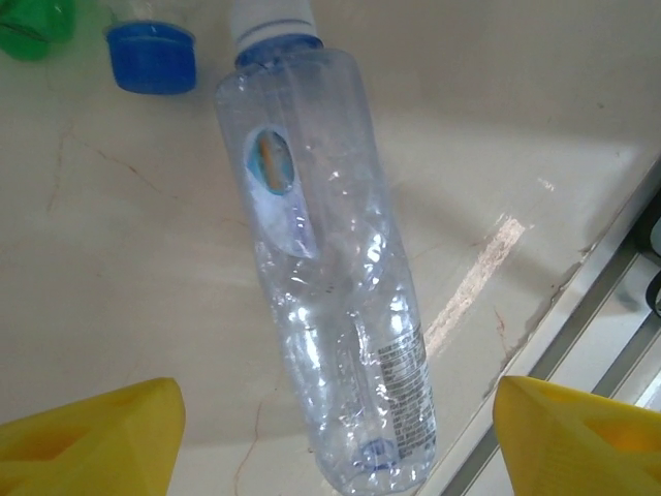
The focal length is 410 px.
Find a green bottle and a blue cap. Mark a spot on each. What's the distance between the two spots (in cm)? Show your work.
Green bottle: at (33, 25), depth ≈ 14.9 cm
Blue cap: at (152, 54), depth ≈ 14.5 cm
Difference across the image ≈ 4.7 cm
Depth difference = 14.9 − 14.5 = 0.4 cm
Distance = √(difference across the image² + depth difference²) = √(4.7² + 0.4²) = 4.7 cm
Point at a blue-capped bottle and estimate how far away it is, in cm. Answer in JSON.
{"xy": [294, 119], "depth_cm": 13.8}
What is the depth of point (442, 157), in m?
0.18
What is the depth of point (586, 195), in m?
0.18
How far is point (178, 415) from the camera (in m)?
0.09
